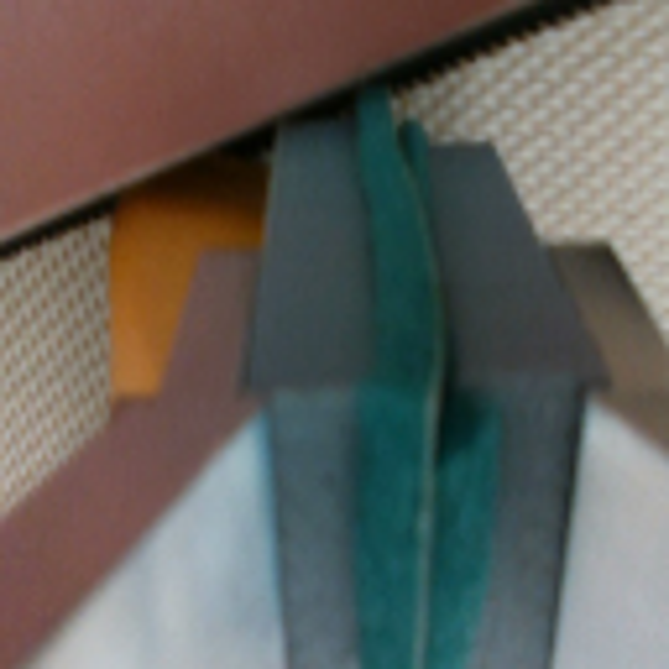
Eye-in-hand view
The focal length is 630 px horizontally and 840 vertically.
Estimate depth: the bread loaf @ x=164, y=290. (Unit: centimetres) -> I'd say 9.8 cm.
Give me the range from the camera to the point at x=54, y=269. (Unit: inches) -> The depth is 4.9 in.
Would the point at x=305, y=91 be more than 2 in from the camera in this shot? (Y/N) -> Y.
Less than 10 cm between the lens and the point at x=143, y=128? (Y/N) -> Y.
